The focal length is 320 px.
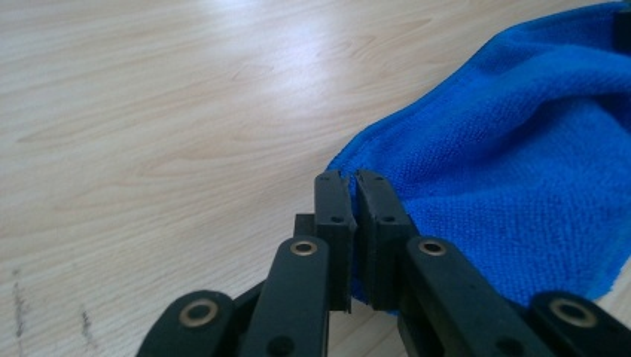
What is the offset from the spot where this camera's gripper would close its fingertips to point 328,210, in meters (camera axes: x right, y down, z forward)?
(-0.006, 0.001, -0.028)

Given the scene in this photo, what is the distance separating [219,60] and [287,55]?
0.168 feet

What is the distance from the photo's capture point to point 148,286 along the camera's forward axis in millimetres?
138

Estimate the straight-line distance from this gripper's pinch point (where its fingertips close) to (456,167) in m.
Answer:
0.06

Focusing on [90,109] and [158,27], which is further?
[158,27]

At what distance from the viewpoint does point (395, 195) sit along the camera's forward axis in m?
0.09

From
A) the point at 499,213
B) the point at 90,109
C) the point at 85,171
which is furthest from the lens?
the point at 90,109

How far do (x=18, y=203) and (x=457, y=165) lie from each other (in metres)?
0.21

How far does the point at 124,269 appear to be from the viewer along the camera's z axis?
141mm

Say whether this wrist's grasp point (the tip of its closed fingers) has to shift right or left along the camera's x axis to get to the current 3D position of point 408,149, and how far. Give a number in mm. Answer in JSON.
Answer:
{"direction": "right", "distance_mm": 30}

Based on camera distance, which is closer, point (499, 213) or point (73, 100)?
point (499, 213)

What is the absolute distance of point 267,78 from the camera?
229 millimetres

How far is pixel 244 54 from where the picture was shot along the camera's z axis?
9.62 inches

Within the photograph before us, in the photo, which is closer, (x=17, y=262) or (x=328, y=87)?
(x=17, y=262)

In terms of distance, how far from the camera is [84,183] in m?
0.17

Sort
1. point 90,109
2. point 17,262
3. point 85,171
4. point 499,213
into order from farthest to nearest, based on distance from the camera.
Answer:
point 90,109
point 85,171
point 17,262
point 499,213

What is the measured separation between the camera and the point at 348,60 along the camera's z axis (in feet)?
0.82

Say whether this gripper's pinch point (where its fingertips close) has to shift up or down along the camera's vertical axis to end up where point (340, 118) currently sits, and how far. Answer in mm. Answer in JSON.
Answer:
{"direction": "up", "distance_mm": 47}

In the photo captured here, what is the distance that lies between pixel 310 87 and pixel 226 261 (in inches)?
5.30

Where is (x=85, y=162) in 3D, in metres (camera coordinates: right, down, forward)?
(-0.124, -0.008, 0.172)

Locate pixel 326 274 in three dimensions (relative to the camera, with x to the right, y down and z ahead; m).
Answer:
(0.002, 0.019, 0.064)

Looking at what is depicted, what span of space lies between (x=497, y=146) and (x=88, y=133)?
21.5cm

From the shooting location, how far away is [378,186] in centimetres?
9.6

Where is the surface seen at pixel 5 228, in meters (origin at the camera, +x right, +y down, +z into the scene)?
(-0.142, 0.023, 0.147)

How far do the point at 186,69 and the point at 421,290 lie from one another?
223 mm

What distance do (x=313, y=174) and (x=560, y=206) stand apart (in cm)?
11.3

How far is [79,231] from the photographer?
149 mm
